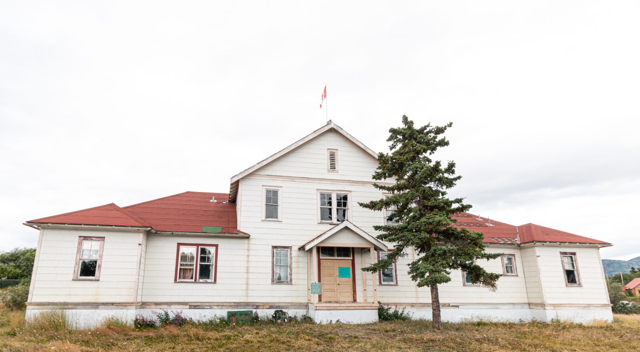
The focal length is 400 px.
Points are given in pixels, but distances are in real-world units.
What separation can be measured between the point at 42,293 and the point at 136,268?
3192 mm

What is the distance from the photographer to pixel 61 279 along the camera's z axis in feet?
48.4

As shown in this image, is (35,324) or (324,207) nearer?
(35,324)

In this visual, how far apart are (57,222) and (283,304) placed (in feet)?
30.7

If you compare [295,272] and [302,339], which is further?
[295,272]

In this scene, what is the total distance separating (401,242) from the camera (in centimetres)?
1546

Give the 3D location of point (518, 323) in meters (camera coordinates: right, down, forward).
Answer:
(9.37, 6.96, 18.78)

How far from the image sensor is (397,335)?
43.4 feet

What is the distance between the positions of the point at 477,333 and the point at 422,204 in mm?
4869

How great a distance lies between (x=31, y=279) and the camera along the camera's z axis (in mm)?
14617

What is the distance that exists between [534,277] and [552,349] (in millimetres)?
8065

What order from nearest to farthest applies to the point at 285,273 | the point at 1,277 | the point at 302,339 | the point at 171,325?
the point at 302,339
the point at 171,325
the point at 285,273
the point at 1,277

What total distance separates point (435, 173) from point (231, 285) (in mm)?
9619

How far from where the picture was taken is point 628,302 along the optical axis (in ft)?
90.5

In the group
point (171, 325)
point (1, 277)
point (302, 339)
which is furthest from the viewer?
point (1, 277)

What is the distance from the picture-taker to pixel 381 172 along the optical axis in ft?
50.9

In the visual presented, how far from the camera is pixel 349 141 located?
20016 millimetres

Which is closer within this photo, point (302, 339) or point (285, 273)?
point (302, 339)

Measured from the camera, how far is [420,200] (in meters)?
15.1

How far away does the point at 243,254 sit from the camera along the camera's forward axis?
17453 millimetres

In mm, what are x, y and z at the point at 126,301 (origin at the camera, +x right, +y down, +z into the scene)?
(-7317, 4717, 14992)

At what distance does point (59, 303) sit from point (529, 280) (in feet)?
67.5

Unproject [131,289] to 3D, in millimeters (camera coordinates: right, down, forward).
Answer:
(-7204, 4357, 15195)
